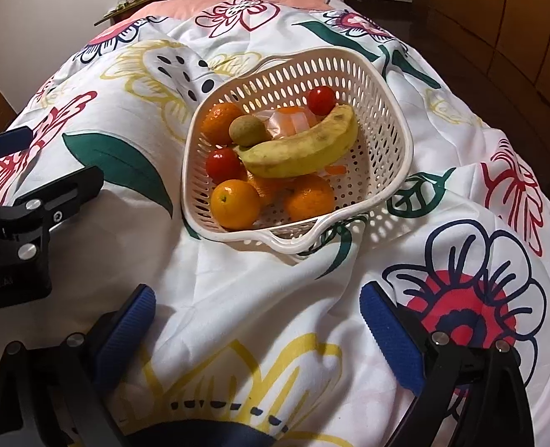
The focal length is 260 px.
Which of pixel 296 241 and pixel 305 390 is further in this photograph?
pixel 296 241

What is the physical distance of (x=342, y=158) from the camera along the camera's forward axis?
0.215 m

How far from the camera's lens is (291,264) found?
0.449 feet

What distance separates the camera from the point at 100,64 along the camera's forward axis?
23.2cm

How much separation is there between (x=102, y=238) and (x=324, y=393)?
0.127 meters

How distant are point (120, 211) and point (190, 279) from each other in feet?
0.173

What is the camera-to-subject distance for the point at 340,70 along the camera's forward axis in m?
0.195

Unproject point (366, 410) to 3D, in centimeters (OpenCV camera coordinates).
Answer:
(4.6, 9.2, 9.5)

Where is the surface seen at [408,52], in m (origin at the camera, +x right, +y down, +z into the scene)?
(0.329, -0.402, 0.450)

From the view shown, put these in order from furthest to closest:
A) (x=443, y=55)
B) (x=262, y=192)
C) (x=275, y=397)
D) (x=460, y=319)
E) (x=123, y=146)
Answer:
(x=443, y=55), (x=262, y=192), (x=123, y=146), (x=460, y=319), (x=275, y=397)

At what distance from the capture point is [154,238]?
0.449 feet

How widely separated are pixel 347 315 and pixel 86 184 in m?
0.154

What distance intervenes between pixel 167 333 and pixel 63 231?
0.068 meters

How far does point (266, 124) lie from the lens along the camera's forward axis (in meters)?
0.202

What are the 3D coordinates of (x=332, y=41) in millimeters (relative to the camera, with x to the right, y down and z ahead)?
(82, -244, 278)

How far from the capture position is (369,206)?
0.128 metres

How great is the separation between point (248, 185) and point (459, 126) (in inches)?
9.59

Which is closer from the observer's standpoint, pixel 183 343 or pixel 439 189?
pixel 183 343

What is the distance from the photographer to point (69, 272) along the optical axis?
84mm

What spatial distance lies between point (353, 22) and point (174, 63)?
14.95 inches

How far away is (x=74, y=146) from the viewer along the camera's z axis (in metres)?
0.126

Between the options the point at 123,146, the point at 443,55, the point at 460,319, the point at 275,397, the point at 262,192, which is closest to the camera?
the point at 275,397

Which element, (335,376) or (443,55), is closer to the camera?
(335,376)
